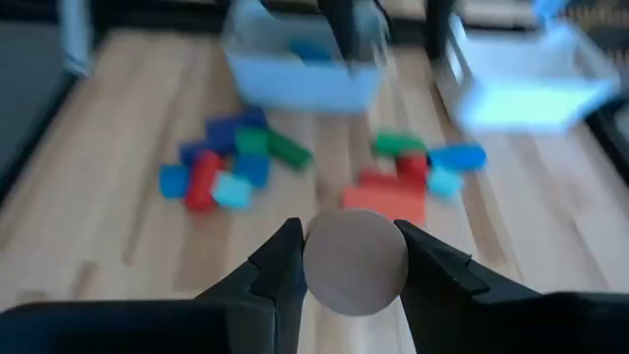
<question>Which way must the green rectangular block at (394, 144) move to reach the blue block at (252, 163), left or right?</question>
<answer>left</answer>
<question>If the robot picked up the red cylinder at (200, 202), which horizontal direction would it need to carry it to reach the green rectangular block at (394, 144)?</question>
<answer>right</answer>
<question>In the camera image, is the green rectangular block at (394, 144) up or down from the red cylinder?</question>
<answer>up</answer>
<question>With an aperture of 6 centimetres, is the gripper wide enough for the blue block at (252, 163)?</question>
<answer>Yes.</answer>
